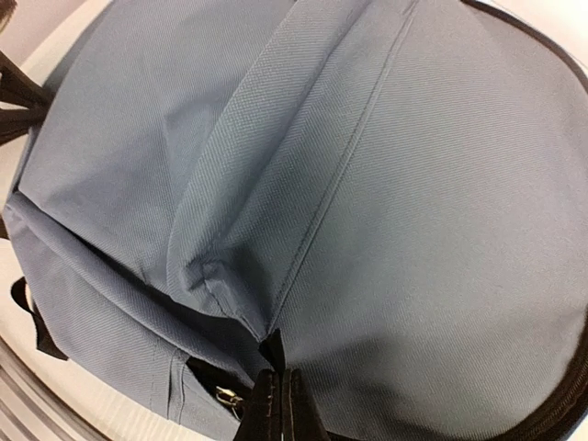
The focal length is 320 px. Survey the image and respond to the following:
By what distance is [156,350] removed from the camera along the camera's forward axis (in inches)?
5.53

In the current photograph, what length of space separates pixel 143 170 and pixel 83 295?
0.270 feet

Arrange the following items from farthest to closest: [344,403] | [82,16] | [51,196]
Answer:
[82,16] → [51,196] → [344,403]

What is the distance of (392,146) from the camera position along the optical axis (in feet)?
0.565

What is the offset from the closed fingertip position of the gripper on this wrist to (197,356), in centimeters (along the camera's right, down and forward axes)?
(-4.5, 1.3, 4.3)

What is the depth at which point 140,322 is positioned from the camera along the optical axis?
14.5 cm

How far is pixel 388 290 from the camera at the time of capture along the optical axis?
0.157m

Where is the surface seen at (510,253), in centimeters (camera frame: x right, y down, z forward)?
(13.3, 1.9, 15.6)

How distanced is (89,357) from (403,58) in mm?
268

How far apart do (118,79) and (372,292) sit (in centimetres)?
21.1

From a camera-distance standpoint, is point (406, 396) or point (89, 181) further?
point (89, 181)

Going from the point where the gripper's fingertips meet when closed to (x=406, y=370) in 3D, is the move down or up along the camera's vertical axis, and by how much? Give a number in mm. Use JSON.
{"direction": "down", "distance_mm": 27}

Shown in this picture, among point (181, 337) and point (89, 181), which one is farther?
point (89, 181)

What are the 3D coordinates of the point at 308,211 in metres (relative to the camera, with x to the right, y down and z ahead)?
(0.011, -0.005, 0.168)

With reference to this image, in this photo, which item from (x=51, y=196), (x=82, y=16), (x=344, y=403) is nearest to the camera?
(x=344, y=403)

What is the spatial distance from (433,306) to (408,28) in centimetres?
18.1

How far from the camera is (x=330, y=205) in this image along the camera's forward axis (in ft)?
0.552

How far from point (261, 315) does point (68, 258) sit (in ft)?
0.388

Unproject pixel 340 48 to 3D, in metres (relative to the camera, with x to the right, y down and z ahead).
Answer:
(0.033, -0.107, 0.175)

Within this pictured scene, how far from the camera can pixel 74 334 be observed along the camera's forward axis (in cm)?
14.9

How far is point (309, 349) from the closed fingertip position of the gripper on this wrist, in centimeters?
6.0

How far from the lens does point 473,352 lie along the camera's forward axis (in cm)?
14.4

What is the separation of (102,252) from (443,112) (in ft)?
0.728

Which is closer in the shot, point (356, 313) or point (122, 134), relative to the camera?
point (356, 313)

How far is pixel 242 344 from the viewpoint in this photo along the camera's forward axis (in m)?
0.149

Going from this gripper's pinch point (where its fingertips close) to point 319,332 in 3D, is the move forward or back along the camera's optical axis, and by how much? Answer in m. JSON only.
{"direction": "forward", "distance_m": 0.060}

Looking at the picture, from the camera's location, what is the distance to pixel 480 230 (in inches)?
6.32
